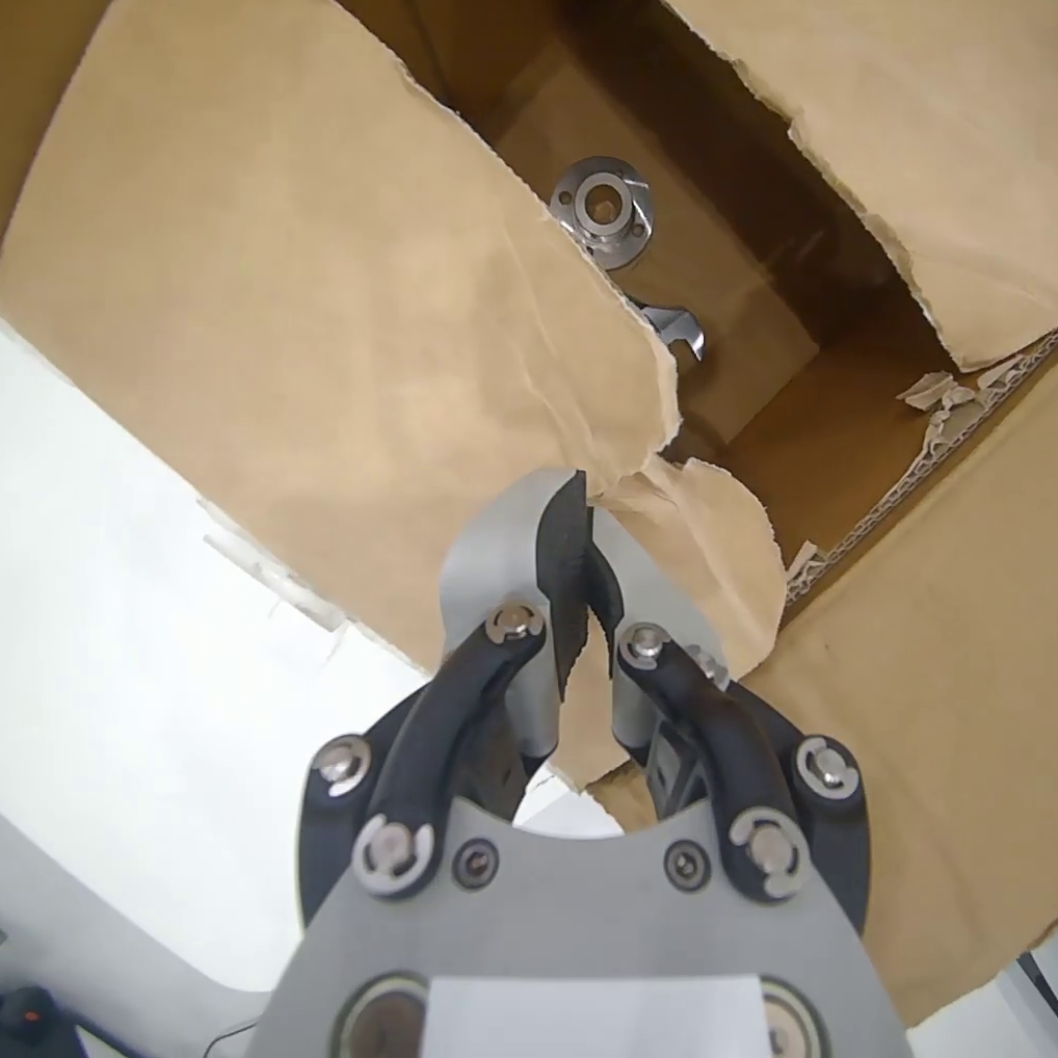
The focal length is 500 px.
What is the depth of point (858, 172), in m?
0.120
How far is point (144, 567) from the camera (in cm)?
30.3
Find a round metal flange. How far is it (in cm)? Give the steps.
Pixel: (601, 199)
Edges: (570, 166), (643, 246)
Apparent size = √((643 − 570)² + (246 − 166)²) = 108 px
Physical size ≈ 5.7 cm
Depth = focal length × physical size / apparent size = 500 × 5.7 / 108 = 26.4 cm
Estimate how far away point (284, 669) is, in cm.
32.3
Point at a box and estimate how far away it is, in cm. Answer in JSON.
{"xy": [319, 282], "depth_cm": 12.1}
